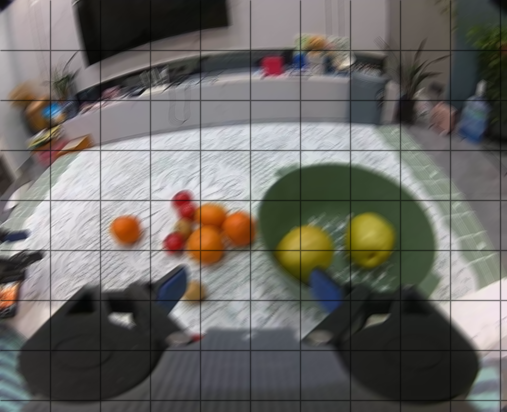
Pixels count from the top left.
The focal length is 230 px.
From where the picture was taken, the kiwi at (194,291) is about 25.0 centimeters away.
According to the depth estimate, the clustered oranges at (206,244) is 27.9 centimeters from the camera.
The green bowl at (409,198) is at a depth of 24.4 centimeters.
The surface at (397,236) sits 26.2 centimeters from the camera.
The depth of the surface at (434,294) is 22.4 centimeters.
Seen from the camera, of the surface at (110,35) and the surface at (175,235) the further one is the surface at (110,35).
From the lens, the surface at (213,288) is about 27.4 centimeters away.
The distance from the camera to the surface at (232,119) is 158.7 centimeters.
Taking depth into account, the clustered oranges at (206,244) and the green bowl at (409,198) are 25.6 centimeters apart.
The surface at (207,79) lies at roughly 151.2 centimeters from the camera.
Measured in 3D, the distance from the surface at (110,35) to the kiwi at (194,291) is 199.2 centimeters.
